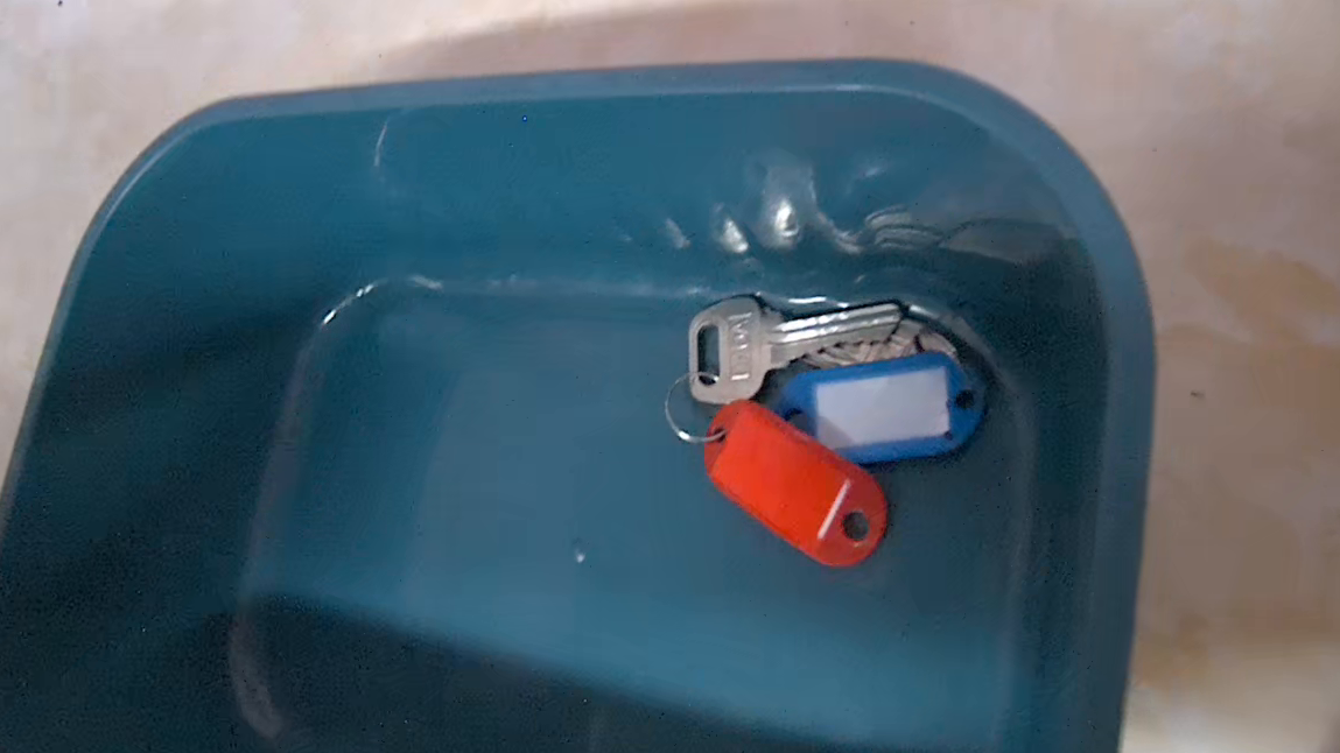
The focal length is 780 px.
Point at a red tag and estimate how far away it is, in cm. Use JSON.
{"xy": [798, 485], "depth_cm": 17.3}
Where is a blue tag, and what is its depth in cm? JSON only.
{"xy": [884, 408], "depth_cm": 17.3}
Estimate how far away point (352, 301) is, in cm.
24.6
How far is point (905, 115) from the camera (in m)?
0.13
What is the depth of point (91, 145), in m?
0.33
